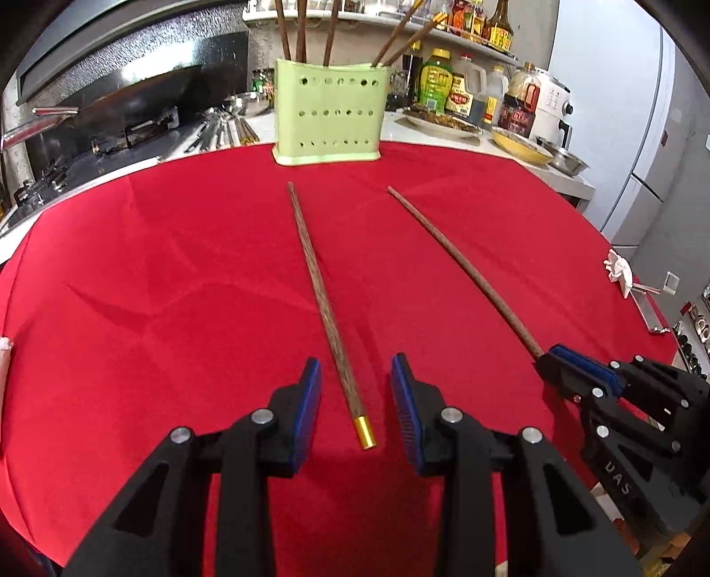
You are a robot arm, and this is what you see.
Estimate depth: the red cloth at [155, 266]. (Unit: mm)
173 millimetres.
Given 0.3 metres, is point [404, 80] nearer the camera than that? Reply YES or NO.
NO
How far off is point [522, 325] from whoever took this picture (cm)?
It's roughly 16.7 centimetres from the lens.
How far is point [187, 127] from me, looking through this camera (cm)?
Point [187, 127] sits about 45.4 centimetres away.
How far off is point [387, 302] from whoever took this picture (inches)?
Roughly 6.8 inches from the viewpoint.
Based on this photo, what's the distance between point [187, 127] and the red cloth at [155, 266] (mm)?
Straight line: 522 millimetres.
